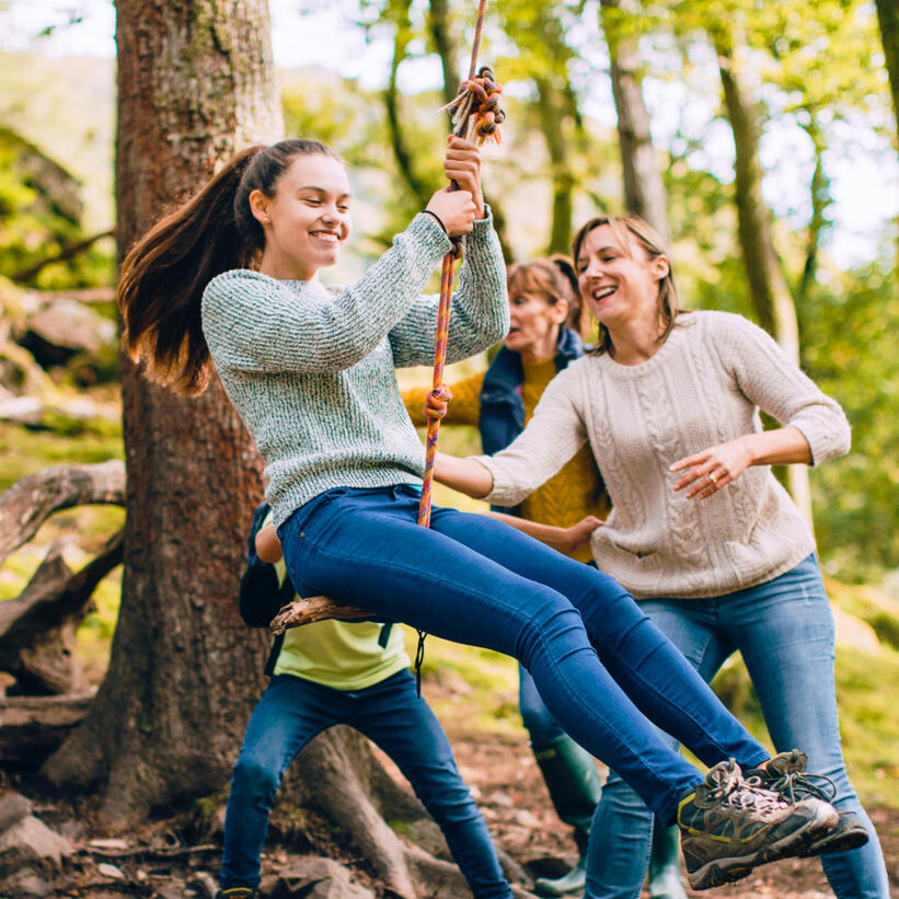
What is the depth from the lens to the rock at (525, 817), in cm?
462.9
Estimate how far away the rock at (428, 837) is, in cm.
402.7
